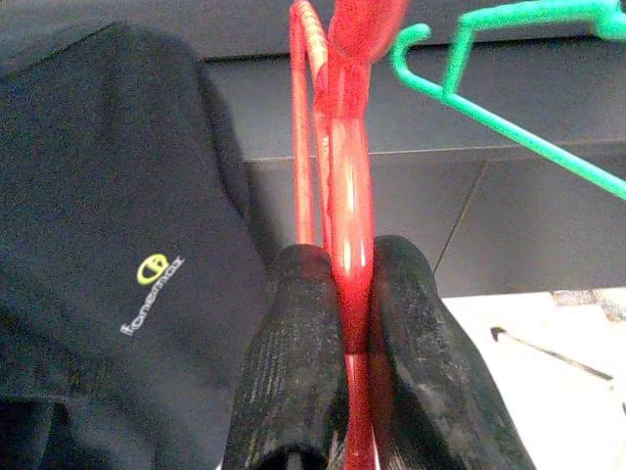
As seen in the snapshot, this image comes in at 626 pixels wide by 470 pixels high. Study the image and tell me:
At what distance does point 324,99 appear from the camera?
0.284ft

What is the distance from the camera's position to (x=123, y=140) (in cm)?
21.5

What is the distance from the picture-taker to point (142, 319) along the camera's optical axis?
303 millimetres

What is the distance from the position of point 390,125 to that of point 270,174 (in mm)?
126

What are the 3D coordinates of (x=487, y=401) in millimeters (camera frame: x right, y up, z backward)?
(24, -23, -55)

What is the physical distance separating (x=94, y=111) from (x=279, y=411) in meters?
0.194

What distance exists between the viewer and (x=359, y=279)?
79 millimetres

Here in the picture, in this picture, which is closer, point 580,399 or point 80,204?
point 80,204

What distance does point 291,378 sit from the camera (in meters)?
0.057

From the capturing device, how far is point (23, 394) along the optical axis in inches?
9.32

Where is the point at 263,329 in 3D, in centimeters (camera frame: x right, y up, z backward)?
(-0.9, -1.5, -6.6)

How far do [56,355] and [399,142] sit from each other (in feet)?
1.040

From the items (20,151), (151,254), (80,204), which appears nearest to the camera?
(20,151)

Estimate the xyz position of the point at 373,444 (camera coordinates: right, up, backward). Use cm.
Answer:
(1.1, -4.2, -8.0)

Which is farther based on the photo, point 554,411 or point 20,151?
point 554,411

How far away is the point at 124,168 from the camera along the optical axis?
8.86 inches

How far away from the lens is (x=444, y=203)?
416 millimetres

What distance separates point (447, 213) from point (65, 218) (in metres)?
0.357

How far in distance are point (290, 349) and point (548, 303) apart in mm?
976

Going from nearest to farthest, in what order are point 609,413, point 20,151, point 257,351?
point 257,351, point 20,151, point 609,413

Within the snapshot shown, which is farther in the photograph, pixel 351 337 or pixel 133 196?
pixel 133 196

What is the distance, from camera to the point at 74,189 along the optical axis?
204 mm

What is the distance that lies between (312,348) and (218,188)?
266mm
